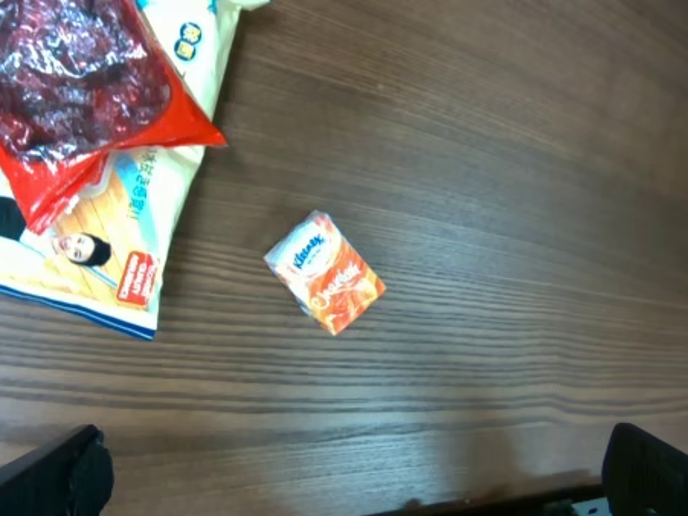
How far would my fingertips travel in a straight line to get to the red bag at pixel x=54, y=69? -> 22.4 centimeters
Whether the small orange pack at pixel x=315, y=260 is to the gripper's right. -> no
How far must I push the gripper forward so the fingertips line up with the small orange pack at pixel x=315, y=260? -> 22.7 centimeters
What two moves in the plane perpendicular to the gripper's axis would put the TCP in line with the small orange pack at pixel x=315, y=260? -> 2.6 centimeters to the left / 6.2 centimeters down
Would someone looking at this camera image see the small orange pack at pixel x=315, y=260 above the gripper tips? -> yes
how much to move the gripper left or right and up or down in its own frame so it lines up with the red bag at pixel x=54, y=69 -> 13.5 centimeters to the left / 5.9 centimeters up
